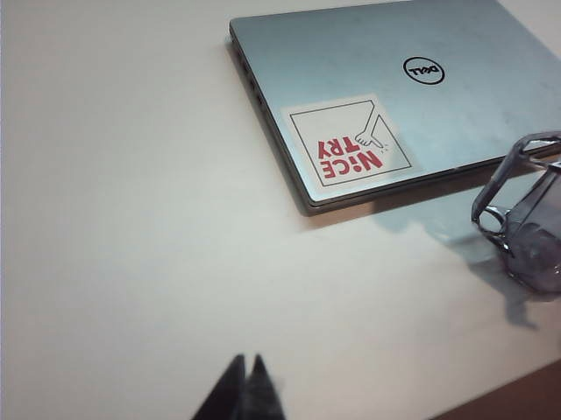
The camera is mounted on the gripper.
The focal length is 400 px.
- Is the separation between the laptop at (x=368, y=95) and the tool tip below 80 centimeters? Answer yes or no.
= yes
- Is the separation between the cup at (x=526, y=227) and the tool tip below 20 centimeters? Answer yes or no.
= no
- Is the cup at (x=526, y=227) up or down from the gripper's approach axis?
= down
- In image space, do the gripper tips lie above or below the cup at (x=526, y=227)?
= below
